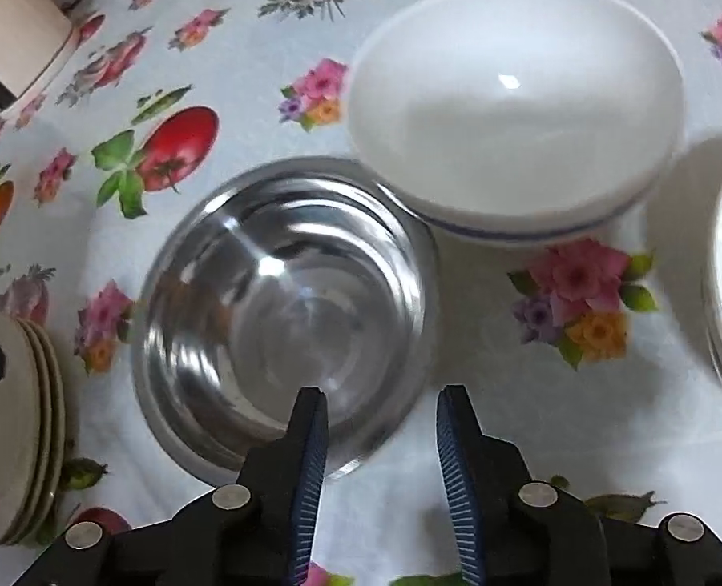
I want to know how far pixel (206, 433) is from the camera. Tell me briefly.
Estimated at 16.6 cm.

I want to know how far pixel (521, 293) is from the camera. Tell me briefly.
Estimated at 18.2 cm.

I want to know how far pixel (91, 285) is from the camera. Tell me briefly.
Estimated at 27.1 cm.

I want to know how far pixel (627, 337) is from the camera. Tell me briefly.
Estimated at 16.1 cm.

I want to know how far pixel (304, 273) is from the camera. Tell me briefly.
Estimated at 19.1 cm.

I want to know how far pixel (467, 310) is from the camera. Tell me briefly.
Estimated at 18.8 cm.

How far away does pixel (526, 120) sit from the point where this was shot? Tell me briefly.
Roughly 17.3 cm.

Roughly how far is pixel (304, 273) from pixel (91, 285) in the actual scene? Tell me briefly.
Roughly 16.4 cm in a straight line.

